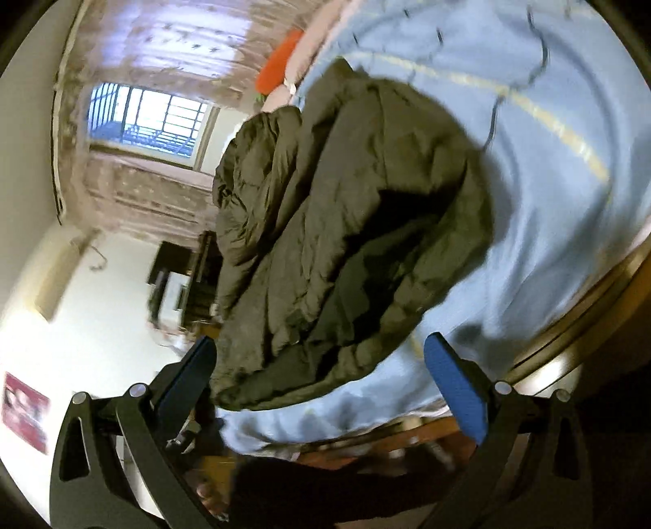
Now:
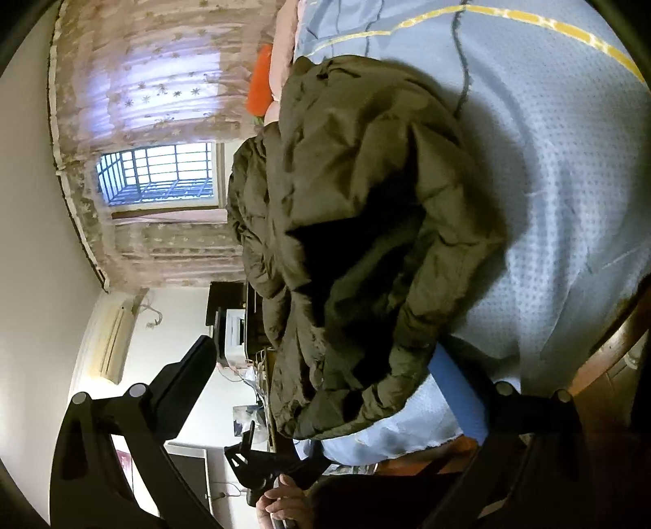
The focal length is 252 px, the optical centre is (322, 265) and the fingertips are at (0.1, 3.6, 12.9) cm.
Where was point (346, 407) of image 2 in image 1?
[321, 364]
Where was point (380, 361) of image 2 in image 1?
[374, 319]
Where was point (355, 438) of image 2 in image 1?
[307, 406]
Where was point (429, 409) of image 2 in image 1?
[396, 374]
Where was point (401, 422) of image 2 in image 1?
[365, 386]
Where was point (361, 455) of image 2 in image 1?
[305, 429]
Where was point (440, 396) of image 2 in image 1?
[410, 360]
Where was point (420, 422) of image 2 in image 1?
[384, 386]
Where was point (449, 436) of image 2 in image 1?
[401, 411]
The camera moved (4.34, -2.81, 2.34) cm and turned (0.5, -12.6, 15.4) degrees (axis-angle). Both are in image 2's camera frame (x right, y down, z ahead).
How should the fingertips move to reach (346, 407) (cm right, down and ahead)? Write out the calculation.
Same point in image 1: (321, 364)
Lens distortion: noticeable, but triangulation still works here
Corrected for the turn = (321, 364) rotated by (-0.5, 12.6, -15.4) degrees = (405, 359)
Disparity in x = 405 - 346 = 59 px
Pixels from centre = 405 - 322 = 83 px
Depth = (focal length * move right - pixels from centre * move ahead) / disparity = (252 * 4.34 - 83 * 2.34) / 59 = (1093.68 - 194.22) / 59 = 899.46 / 59 = 15.2 cm
Right of the camera ~ 1.6 cm
Down from the camera ~ 9.7 cm
From the fingertips = (right, down, depth) - fingertips = (1.6, 9.7, 15.2) - (0.1, 3.6, 12.9) = (1.5, 6.1, 2.3) cm
Is that point where the fingertips would close? no
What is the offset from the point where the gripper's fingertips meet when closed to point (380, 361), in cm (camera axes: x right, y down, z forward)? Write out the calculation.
Same point in image 1: (374, 319)
Lens distortion: small
Corrected for the turn = (374, 319) rotated by (-0.5, 12.6, -15.4) degrees = (449, 301)
Disparity in x = 449 - 380 = 69 px
Pixels from centre = 449 - 322 = 127 px
Depth = (focal length * move right - pixels from centre * move ahead) / disparity = (252 * 4.34 - 127 * 2.34) / 69 = (1093.68 - 297.18) / 69 = 796.5 / 69 = 11.5 cm
Right of the camera ~ 2.8 cm
Down from the camera ~ 4.7 cm
From the fingertips = (right, down, depth) - fingertips = (2.8, 4.7, 11.5) - (0.1, 3.6, 12.9) = (2.7, 1.1, -1.4) cm
Is that point where the fingertips would close? maybe
